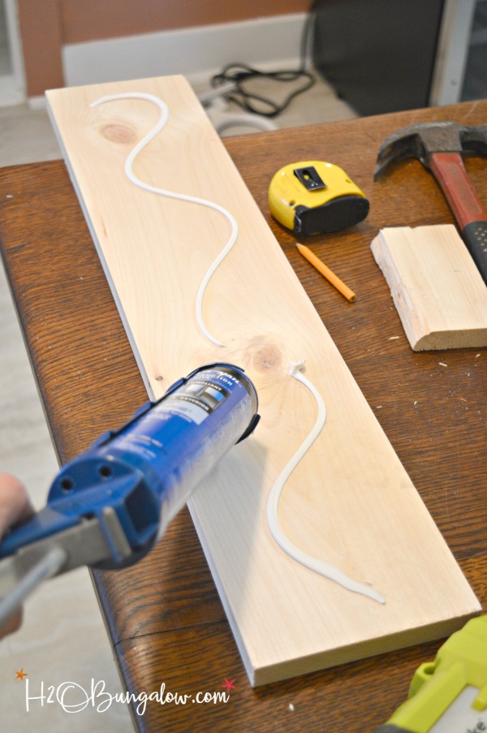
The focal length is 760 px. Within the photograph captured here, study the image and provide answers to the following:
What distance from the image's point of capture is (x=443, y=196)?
1003 mm

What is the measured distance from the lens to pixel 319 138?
1066 mm

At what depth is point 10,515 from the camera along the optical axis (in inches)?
19.5

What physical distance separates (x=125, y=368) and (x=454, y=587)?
38 cm

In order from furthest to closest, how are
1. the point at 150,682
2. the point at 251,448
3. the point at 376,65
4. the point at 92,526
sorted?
the point at 376,65
the point at 251,448
the point at 150,682
the point at 92,526

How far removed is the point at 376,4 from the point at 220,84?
60cm

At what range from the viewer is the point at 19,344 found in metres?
1.75

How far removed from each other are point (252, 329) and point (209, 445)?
23 centimetres

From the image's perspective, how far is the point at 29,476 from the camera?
1.49 m

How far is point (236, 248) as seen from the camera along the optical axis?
2.89 feet

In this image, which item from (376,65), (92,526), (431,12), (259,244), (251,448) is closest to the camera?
(92,526)

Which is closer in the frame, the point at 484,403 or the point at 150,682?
the point at 150,682

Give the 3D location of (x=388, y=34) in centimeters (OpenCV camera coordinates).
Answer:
(40, -92, 210)

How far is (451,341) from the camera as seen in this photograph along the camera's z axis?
32.3 inches

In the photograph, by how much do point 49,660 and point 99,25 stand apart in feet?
6.05

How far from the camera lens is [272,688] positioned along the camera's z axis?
58 centimetres

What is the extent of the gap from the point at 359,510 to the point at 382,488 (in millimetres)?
34

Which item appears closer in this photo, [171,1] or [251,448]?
[251,448]

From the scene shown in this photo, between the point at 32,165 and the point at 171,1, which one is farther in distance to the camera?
the point at 171,1

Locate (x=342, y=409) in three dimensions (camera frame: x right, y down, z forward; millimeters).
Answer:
(96, 41, 732)

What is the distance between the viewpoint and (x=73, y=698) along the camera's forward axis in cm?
122

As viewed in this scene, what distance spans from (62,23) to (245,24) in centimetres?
59

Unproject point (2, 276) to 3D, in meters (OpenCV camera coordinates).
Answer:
(-0.61, -0.23, 1.93)
